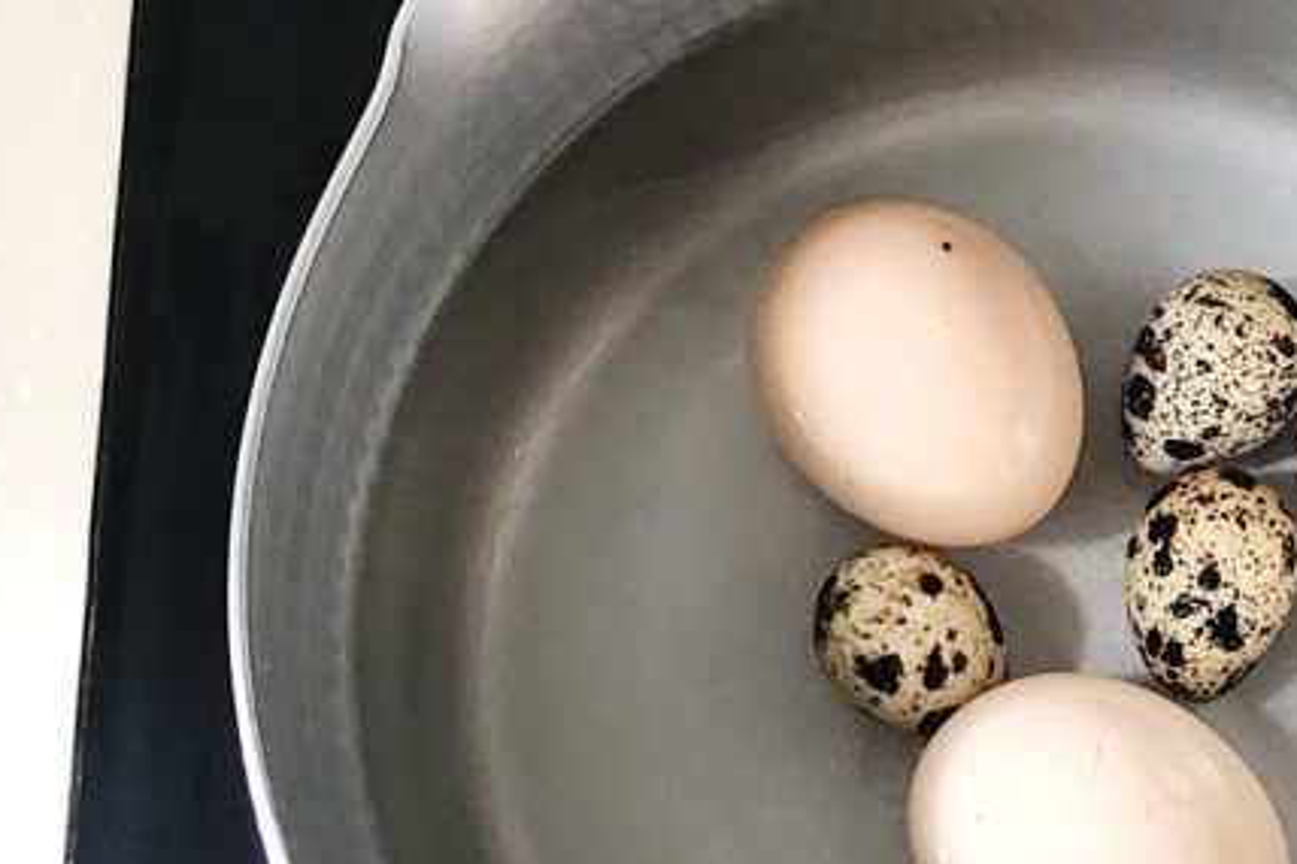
Question: What gripper opening do I need for the egg shell located at x=1210, y=580, in centimeters? Reply in plain English.
Answer: It measures about 2.4 cm.

Question: i need the depth for the egg shell located at x=1210, y=580
Use centimeters. Reply in plain English.
Answer: I'd estimate 46.7 cm.

